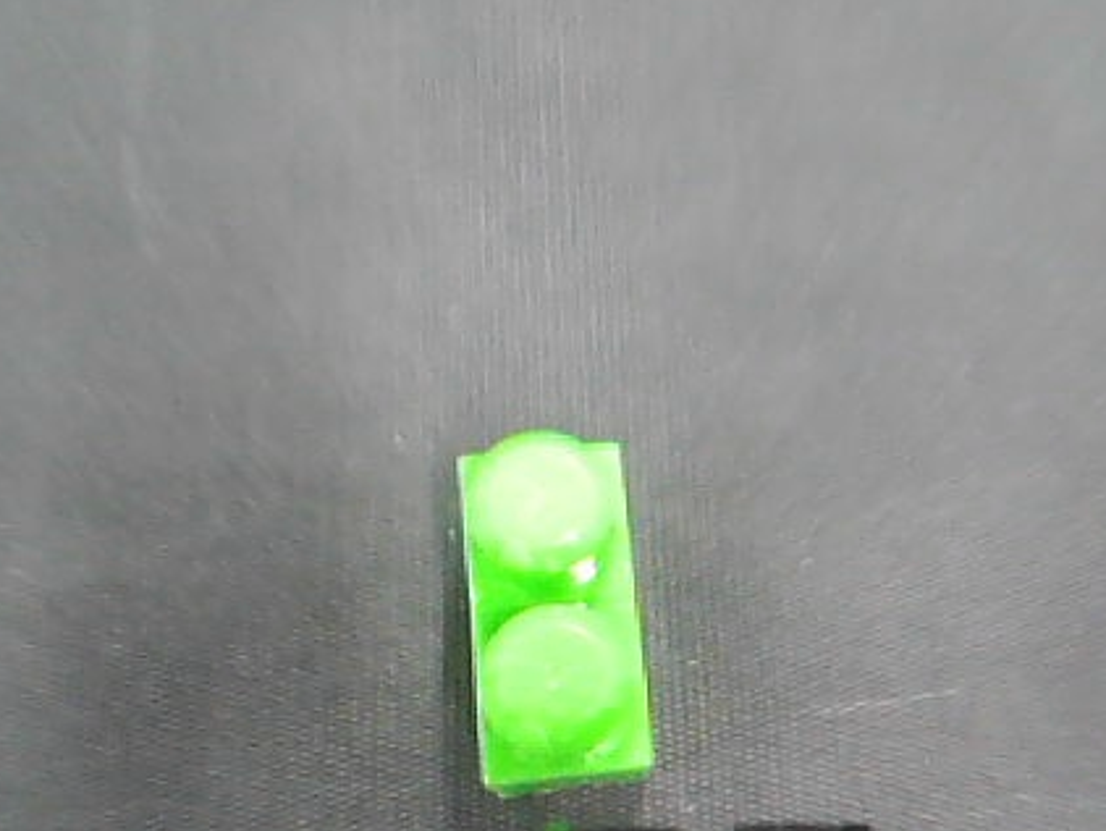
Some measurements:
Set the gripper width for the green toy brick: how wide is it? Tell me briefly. Best guess: 1.2 in.
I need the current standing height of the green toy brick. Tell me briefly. It stands 2.0 in high.
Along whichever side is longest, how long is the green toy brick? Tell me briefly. Around 2.5 in, longest side.
